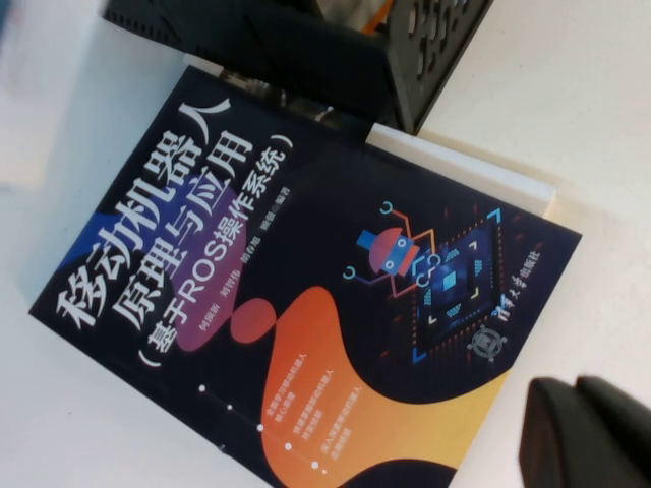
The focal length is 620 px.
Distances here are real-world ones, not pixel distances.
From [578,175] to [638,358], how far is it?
0.097 metres

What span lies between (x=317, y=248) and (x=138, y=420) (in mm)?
143

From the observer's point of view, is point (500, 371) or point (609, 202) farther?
point (609, 202)

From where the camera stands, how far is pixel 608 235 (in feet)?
1.020

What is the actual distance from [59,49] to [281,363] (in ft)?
0.983

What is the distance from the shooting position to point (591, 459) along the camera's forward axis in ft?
0.281

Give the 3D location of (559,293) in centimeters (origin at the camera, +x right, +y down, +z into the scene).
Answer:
(11.8, 1.8, 31.0)

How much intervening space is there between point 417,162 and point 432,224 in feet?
0.151

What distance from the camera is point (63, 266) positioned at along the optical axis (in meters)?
0.349

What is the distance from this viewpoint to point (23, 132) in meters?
0.433

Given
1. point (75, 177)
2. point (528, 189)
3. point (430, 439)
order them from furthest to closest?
point (75, 177)
point (528, 189)
point (430, 439)

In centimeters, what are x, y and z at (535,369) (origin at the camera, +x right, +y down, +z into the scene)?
(10.4, 5.5, 30.3)

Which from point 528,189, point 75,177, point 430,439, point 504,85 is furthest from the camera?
point 75,177

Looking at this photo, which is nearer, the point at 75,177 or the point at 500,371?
the point at 500,371

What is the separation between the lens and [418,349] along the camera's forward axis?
28.7cm

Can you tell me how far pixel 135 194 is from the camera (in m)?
0.346

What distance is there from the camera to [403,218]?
0.307 metres

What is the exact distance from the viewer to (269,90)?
372 mm

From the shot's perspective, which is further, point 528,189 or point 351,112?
point 351,112

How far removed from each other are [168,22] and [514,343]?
0.888ft

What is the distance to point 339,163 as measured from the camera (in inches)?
12.78

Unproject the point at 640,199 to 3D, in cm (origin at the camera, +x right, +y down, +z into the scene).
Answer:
(15.9, -2.9, 31.2)

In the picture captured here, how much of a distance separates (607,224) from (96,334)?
27.1cm
